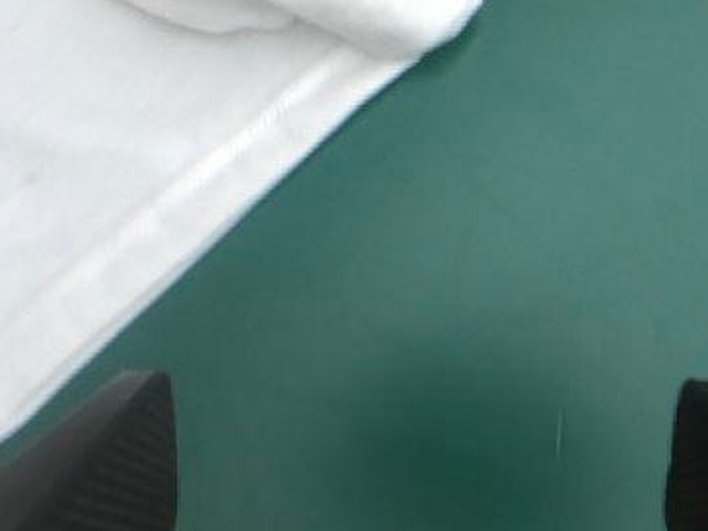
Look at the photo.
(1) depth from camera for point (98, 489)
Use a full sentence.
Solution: The distance from the camera to point (98, 489) is 0.099 m.
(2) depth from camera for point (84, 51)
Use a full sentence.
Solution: The distance from the camera to point (84, 51) is 0.278 m.
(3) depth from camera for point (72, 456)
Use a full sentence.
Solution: The distance from the camera to point (72, 456) is 0.098 m.
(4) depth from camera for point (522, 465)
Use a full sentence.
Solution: The distance from the camera to point (522, 465) is 0.251 m.
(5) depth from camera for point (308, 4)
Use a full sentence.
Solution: The distance from the camera to point (308, 4) is 0.261 m.
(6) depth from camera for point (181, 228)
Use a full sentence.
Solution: The distance from the camera to point (181, 228) is 0.269 m.
